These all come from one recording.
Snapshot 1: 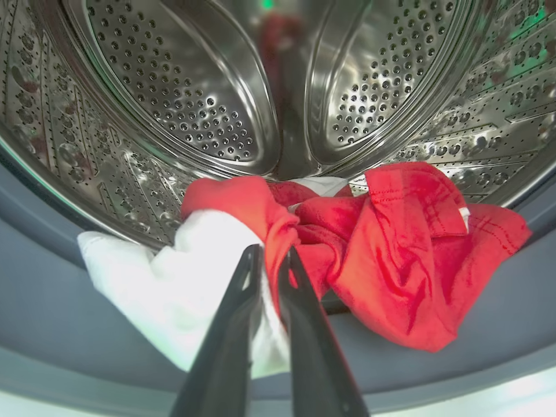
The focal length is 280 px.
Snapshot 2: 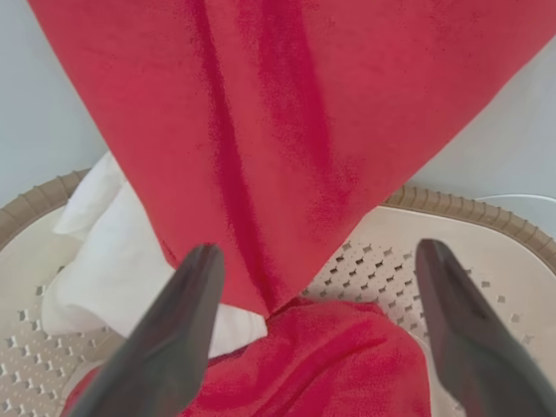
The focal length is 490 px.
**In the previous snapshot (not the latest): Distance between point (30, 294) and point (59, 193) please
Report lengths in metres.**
0.060 m

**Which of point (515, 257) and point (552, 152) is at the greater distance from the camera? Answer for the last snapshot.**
point (552, 152)

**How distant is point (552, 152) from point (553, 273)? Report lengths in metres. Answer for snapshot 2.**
0.104 m

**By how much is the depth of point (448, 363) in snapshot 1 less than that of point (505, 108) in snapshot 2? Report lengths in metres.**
0.126 m

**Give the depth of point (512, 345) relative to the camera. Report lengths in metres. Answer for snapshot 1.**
0.121 m

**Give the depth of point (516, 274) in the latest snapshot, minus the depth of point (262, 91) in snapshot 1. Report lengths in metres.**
-0.152 m

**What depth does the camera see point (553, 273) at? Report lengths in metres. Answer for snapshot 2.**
0.217 m

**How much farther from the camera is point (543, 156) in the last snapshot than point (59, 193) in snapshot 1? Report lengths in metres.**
0.141 m

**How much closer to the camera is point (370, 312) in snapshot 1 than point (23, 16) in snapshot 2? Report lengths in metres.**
0.098 m

